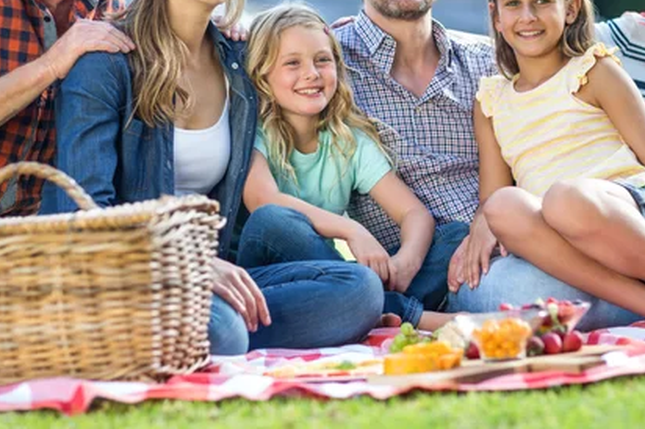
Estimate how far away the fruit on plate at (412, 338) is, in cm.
382.0
